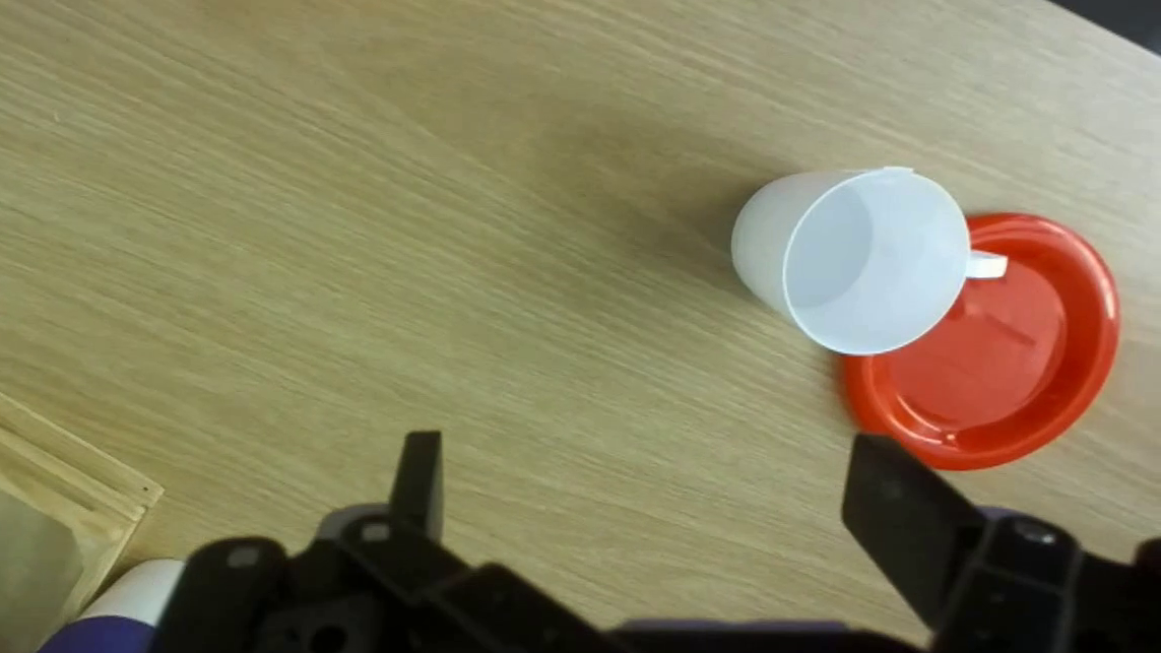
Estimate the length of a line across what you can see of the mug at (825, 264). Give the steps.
Actual span ~ 10.0 cm
Edge pixels: (736, 271), (973, 254)
Span in pixels = sqrt((973 - 736)**2 + (271 - 254)**2) = 238 px
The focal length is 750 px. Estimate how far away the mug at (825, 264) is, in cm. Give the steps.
Distance from the camera = focal length * actual span / span in pixels = 750 * 10.0 / 238 = 31.5 cm
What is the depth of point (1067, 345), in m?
0.381
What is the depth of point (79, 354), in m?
0.397
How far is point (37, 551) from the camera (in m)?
0.413
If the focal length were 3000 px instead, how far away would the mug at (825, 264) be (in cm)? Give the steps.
Distance from the camera = focal length * actual span / span in pixels = 3000 * 10.0 / 238 = 126.1 cm
